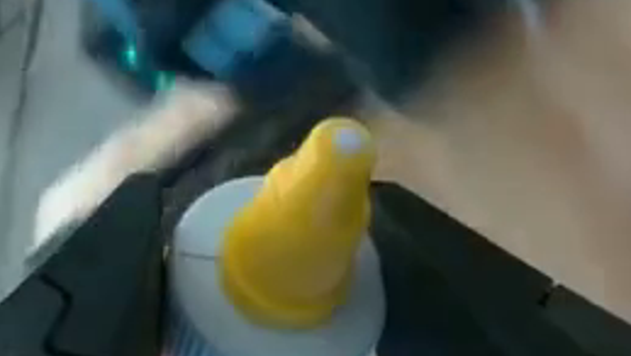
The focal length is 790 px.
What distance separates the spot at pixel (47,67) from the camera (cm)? 370.8
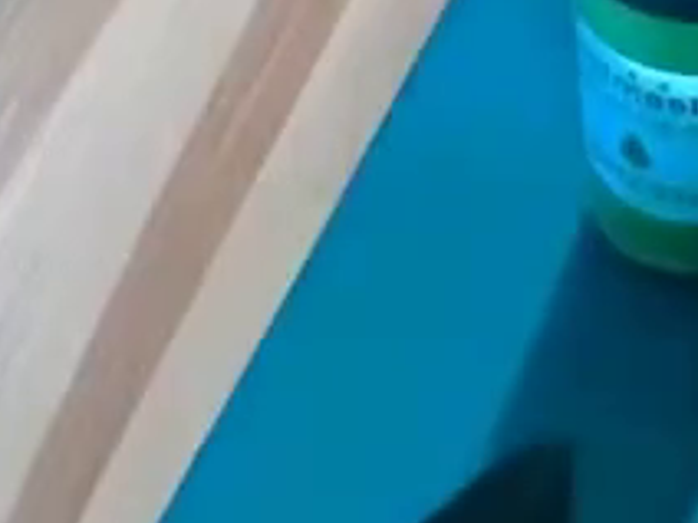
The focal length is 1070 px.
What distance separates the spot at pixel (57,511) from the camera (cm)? 18.5
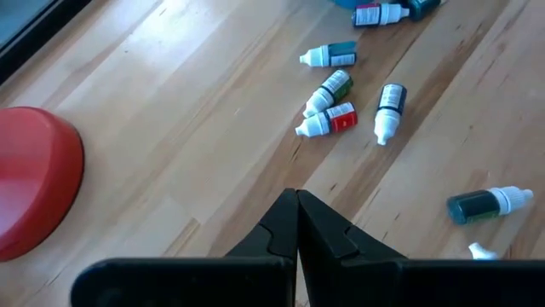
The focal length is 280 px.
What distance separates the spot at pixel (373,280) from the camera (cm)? 4.5
